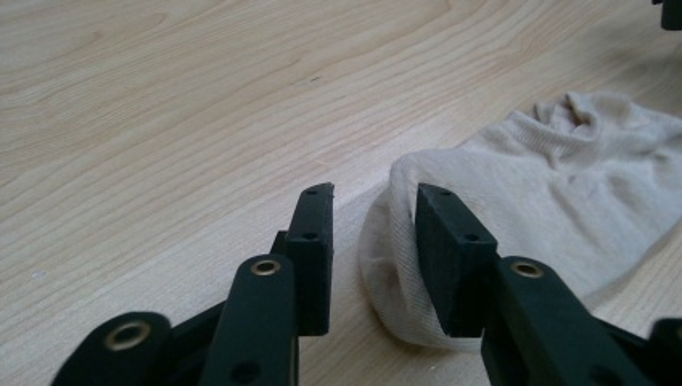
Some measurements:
Q: What depth would a depth sensor at the camera report for the sock @ (562, 185)? I need it in cm.
A: Approx. 16.5 centimeters.
Q: Guess how far point (653, 39) is from the lens. I need it in cm.
A: Approx. 24.8 centimeters.
Q: quick q: point (52, 343) farther from cam than point (148, 180)? (yes/no)
A: No.
Q: For this image, determine the depth of point (636, 142). I need it in cm.
A: Approx. 17.9 centimeters.
